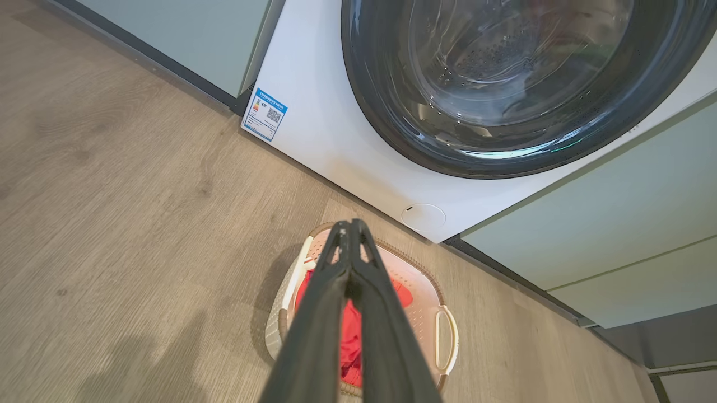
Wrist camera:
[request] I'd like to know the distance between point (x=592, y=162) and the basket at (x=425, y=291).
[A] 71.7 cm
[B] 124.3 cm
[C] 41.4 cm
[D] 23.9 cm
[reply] C
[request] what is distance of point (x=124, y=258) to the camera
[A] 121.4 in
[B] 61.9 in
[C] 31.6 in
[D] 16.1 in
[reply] D
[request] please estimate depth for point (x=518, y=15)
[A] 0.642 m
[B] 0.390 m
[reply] B
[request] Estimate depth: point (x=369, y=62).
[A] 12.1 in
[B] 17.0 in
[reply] B
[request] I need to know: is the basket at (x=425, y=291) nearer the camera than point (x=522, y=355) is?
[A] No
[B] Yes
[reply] B
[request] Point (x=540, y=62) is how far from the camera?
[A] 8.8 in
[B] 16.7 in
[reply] B
